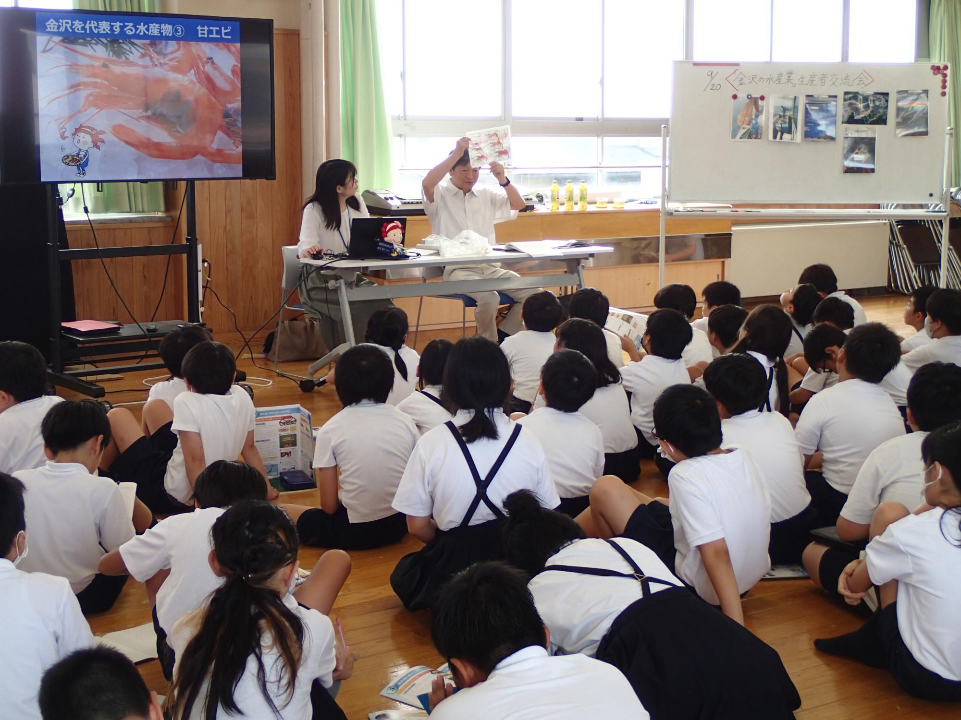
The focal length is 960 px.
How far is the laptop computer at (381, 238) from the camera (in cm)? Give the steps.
Edge pixels: (349, 238), (404, 238)
Actual size ≈ 27.6 cm
Size in the image = 404 - 349 = 55 px
Depth = focal length · actual size / size in the image = 960 · 27.6 / 55 = 481.7 cm
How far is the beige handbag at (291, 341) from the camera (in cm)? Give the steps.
Edge pixels: (264, 347), (325, 347)
Actual size ≈ 37.4 cm
Size in the image = 325 - 264 = 61 px
Depth = focal length · actual size / size in the image = 960 · 37.4 / 61 = 588.6 cm
